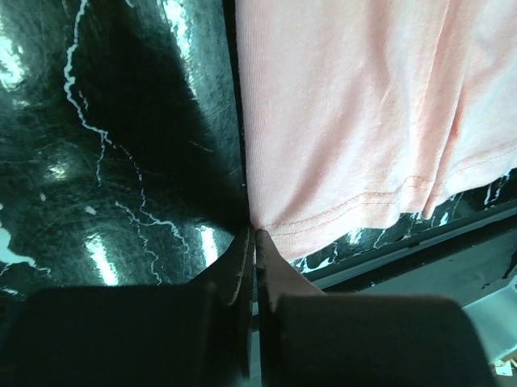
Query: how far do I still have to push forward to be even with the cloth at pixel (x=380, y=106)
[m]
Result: Around 0.033 m.
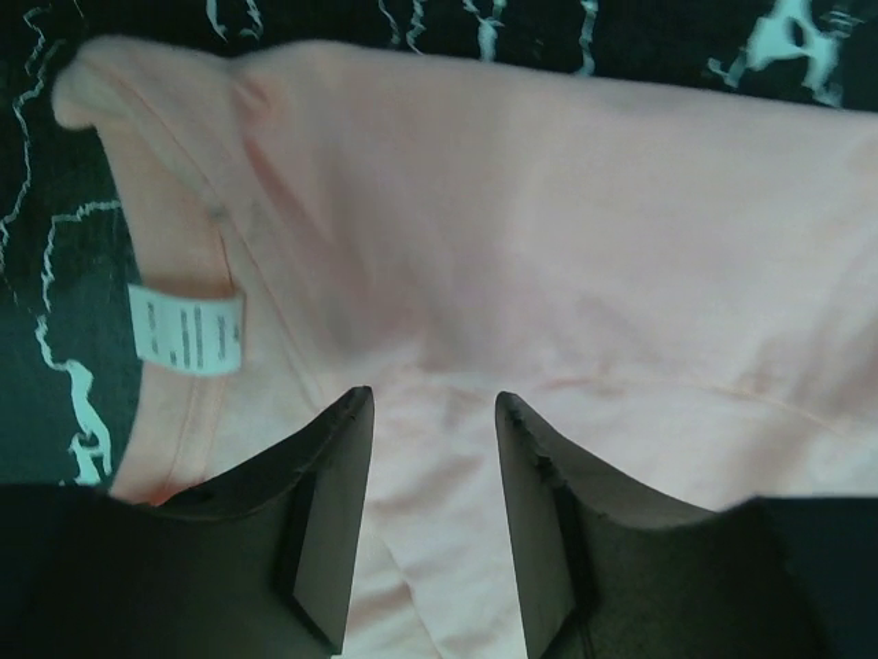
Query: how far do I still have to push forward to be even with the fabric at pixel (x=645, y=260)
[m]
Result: Around 0.054 m.
